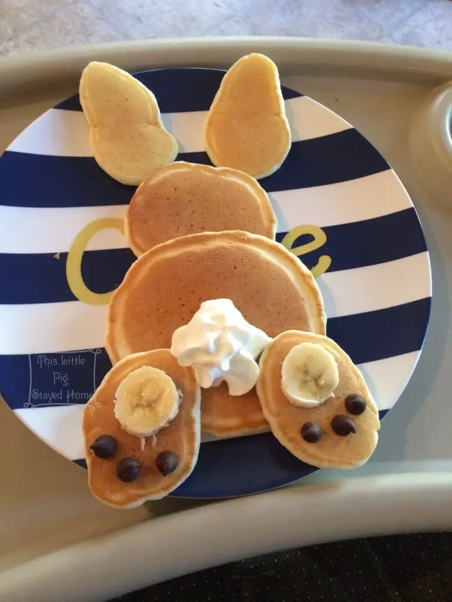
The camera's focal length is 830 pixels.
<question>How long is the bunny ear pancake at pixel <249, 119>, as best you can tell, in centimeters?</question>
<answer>7.0 cm</answer>
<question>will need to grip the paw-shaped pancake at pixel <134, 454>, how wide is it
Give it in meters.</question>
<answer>0.058 m</answer>
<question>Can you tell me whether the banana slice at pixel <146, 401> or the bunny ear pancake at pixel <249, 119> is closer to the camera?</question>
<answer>the banana slice</answer>
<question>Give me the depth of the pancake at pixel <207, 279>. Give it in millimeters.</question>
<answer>441 mm</answer>
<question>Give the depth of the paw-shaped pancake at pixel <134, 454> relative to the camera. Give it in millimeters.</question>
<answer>406 mm</answer>
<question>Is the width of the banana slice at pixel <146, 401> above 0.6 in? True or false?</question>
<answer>true</answer>
